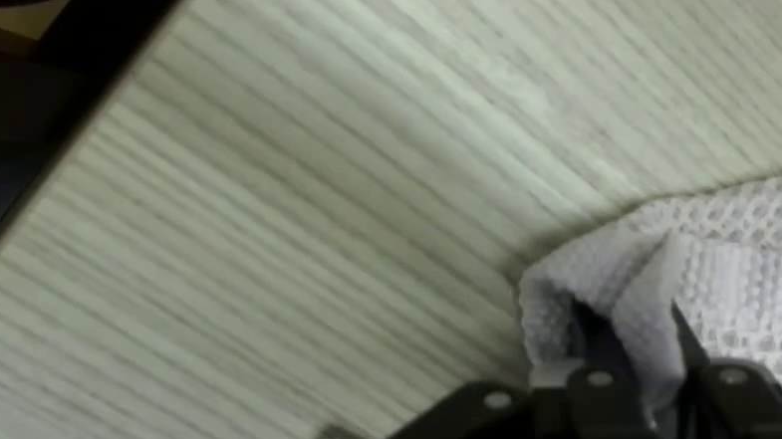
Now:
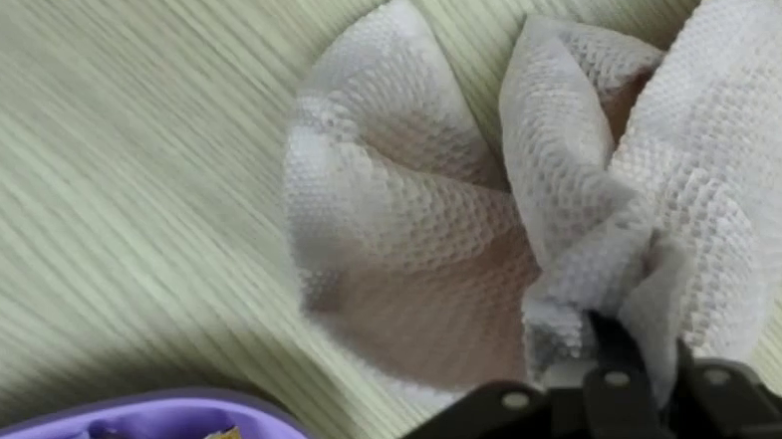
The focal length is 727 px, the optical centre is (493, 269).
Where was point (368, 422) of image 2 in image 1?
out of view
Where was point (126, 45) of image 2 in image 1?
out of view
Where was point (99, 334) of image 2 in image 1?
out of view
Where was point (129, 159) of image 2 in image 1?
out of view
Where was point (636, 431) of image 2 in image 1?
on the gripper
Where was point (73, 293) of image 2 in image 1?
out of view
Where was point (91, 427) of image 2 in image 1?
out of view
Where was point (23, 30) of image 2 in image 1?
out of view
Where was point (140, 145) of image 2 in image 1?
out of view
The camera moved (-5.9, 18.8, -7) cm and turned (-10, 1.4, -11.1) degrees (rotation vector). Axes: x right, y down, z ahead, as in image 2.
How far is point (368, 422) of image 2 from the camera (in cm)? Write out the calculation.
Match in image 1: out of view, so can't triangulate
Estimated depth ≈ 32.9 cm
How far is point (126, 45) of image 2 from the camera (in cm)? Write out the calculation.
Match in image 1: out of view, so can't triangulate
Estimated depth ≈ 25.5 cm
